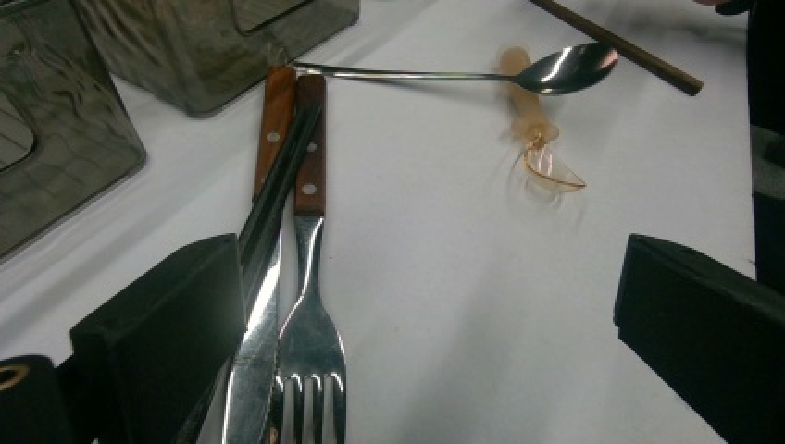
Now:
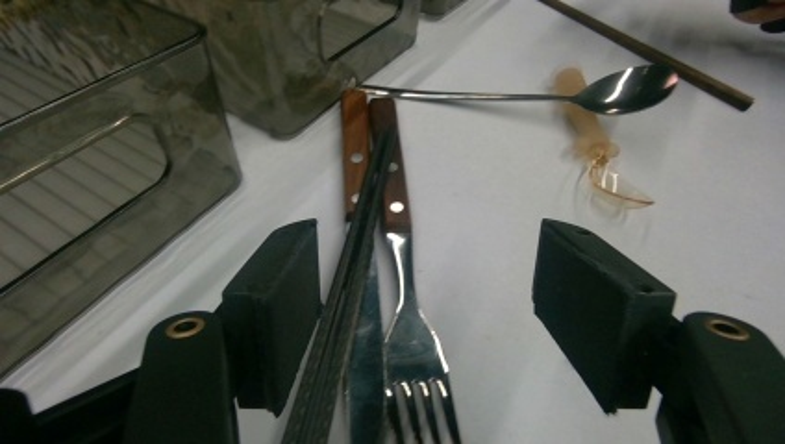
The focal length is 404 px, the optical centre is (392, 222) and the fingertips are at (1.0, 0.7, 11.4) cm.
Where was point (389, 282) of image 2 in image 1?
[292, 269]
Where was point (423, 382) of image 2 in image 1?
[317, 377]
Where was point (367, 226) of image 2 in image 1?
[272, 209]
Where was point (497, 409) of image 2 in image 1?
[394, 407]
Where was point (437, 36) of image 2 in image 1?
[384, 13]
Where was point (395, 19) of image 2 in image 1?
out of view
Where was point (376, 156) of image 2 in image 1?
[292, 135]
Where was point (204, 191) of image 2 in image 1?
[100, 171]
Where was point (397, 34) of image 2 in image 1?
[334, 9]
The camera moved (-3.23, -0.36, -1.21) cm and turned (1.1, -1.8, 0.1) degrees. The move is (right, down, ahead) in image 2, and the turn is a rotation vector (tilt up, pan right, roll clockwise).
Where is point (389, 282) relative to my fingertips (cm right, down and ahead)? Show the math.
In image 1: (292, 269)
Lens distortion: small
With the camera's turn undone = (292, 269) rotated by (-1.1, 1.8, -0.1) degrees = (305, 277)
Shift in x = 305 − 389 = -84 px
Pixels from centre = 305 − 392 = -87 px
Depth = (focal length × move right − pixels from centre × move ahead) ÷ shift = (404 × (-3.23) − (-87) × (-1.21)) ÷ (-84) = (-1304.92 − 105.27) ÷ (-84) = -1410.19 ÷ (-84) = 16.8 cm
Right of the camera = (x − centre x) × depth ÷ focal length = (389 − 392) × 16.8 ÷ 404 = -0.1 cm
Down from the camera = (y − centre y) × depth ÷ focal length = (282 − 222) × 16.8 ÷ 404 = 2.5 cm
From the fingertips = (right, down, depth) − fingertips = (-0.1, 2.5, 16.8) − (1.0, 0.7, 11.4) = (-1.1, 1.8, 5.4) cm
Between the fingers? no
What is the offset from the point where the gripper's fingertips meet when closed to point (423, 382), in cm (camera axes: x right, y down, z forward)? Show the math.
In image 1: (317, 377)
Lens distortion: small
With the camera's turn undone = (317, 377) rotated by (-1.1, 1.8, -0.1) degrees = (330, 385)
Shift in x = 330 − 423 = -93 px
Pixels from centre = 330 − 392 = -62 px
Depth = (focal length × move right − pixels from centre × move ahead) ÷ shift = (404 × (-3.23) − (-62) × (-1.21)) ÷ (-93) = (-1304.92 − 75.02) ÷ (-93) = -1379.94 ÷ (-93) = 14.8 cm
Right of the camera = (x − centre x) × depth ÷ focal length = (423 − 392) × 14.8 ÷ 404 = 1.1 cm
Down from the camera = (y − centre y) × depth ÷ focal length = (382 − 222) × 14.8 ÷ 404 = 5.9 cm
From the fingertips = (right, down, depth) − fingertips = (1.1, 5.9, 14.8) − (1.0, 0.7, 11.4) = (0.1, 5.2, 3.4) cm
Between the fingers? no
